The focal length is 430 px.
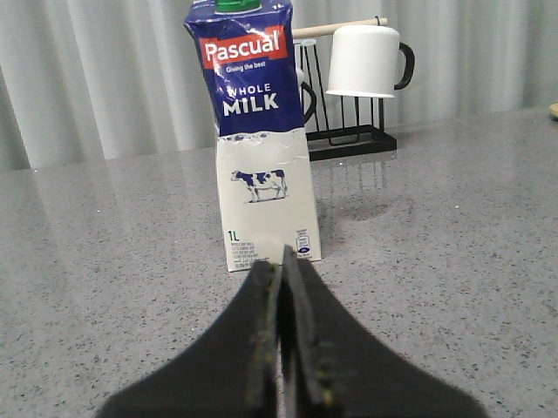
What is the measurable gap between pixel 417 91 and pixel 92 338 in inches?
26.62

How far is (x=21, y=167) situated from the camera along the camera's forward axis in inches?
30.69

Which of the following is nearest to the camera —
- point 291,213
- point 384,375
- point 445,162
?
point 384,375

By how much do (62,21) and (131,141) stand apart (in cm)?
21.7

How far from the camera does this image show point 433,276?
0.990 ft

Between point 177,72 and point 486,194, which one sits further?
point 177,72

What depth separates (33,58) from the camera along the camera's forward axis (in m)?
0.713

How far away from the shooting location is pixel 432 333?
248mm

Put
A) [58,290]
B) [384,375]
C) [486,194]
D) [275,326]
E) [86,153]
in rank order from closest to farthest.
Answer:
[384,375]
[275,326]
[58,290]
[486,194]
[86,153]

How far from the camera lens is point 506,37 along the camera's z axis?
2.448 feet

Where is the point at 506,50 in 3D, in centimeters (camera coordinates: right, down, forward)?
(39.3, -24.5, 75.4)

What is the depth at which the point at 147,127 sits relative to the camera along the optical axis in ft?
2.544

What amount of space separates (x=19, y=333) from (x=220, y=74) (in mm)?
220

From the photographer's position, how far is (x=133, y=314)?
11.76 inches

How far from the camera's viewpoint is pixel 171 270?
35.4cm

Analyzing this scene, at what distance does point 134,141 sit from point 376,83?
1.458 ft

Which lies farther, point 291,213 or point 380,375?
point 291,213

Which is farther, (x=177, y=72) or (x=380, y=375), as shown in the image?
(x=177, y=72)

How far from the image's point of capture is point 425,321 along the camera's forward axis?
0.257 m

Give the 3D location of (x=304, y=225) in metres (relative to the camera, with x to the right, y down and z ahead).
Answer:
(0.019, 0.026, 0.325)

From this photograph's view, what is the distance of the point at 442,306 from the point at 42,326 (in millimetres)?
267

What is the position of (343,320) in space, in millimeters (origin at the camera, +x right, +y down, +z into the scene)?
(12, 24, 80)

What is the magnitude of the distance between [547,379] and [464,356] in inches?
1.48
